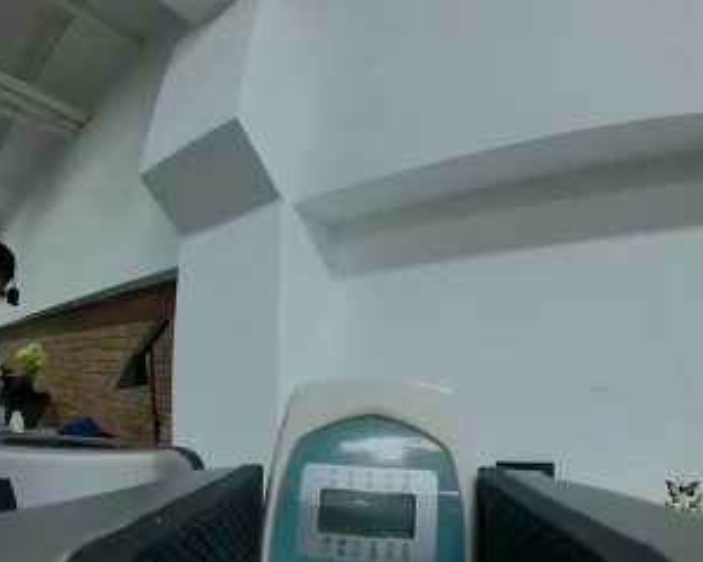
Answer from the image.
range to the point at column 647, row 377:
52.5 cm.
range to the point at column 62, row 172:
224.2 cm.
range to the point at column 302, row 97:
89.4 cm.
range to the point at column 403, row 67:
75.6 cm.
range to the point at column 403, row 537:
7.4 cm.
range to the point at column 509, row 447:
62.7 cm.
